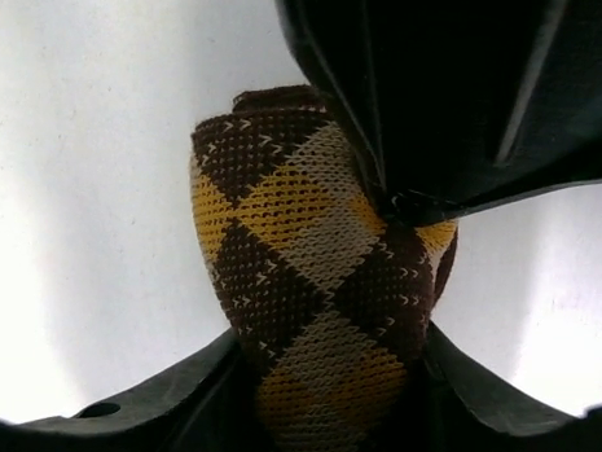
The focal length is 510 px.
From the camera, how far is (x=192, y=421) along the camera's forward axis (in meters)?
0.068

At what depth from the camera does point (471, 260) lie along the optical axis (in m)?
0.148

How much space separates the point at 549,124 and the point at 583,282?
109 millimetres

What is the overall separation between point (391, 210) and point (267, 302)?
30 mm

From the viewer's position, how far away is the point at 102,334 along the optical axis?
0.499 feet

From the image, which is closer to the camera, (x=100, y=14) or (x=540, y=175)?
(x=540, y=175)

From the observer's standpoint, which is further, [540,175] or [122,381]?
[122,381]

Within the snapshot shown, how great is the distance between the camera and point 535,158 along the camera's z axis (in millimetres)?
73

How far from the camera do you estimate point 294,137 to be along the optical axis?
3.81 inches

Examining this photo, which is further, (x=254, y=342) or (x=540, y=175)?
(x=254, y=342)

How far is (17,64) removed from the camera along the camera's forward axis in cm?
12.6

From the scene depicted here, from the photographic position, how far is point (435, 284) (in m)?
0.114

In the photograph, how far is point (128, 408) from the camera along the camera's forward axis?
0.076m

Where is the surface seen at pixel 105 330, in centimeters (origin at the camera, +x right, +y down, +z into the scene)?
(-5.6, 3.0, 15.2)

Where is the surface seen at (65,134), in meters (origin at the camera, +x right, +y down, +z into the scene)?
(-0.057, -0.022, 0.131)

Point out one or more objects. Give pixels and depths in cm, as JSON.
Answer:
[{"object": "knitted brown-and-yellow checkered sock", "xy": [320, 332], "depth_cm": 9.9}]

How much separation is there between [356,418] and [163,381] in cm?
3.8

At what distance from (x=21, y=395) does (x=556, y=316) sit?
0.168m
